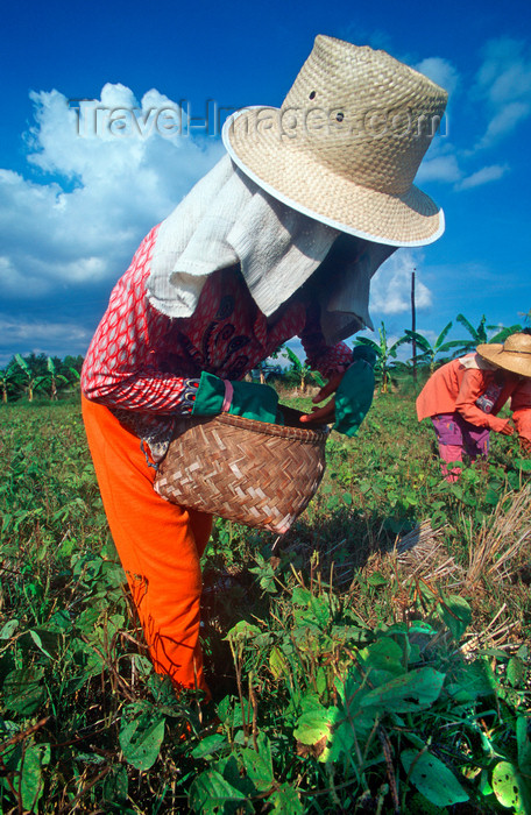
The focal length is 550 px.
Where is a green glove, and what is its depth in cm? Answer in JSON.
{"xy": [355, 392], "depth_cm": 110.2}
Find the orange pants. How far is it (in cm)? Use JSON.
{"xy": [153, 547], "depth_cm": 108.9}
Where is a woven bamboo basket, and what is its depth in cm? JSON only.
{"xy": [243, 468], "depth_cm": 96.3}
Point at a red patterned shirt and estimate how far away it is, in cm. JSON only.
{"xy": [191, 344], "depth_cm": 110.0}
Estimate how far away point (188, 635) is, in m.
1.111
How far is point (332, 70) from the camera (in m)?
0.891
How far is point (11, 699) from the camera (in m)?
0.870
